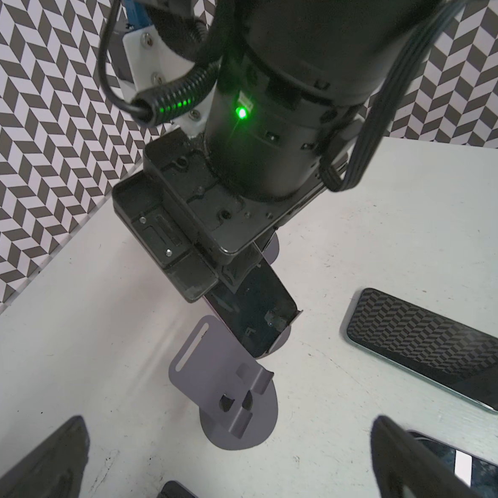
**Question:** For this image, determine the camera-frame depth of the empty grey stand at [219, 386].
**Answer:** From where the picture was taken, the empty grey stand at [219, 386] is about 237 millimeters away.

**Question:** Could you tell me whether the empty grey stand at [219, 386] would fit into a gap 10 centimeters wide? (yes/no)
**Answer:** Yes

